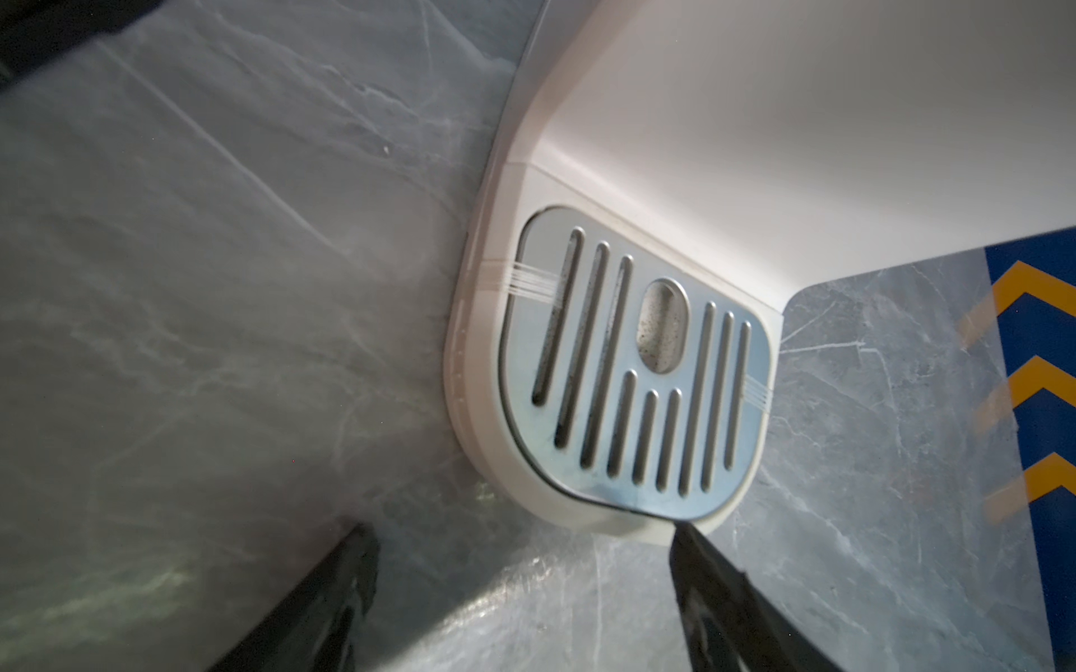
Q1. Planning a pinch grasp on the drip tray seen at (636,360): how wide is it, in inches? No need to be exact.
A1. Probably around 3 in.

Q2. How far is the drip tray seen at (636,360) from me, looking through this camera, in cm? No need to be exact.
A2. Estimated at 12 cm.

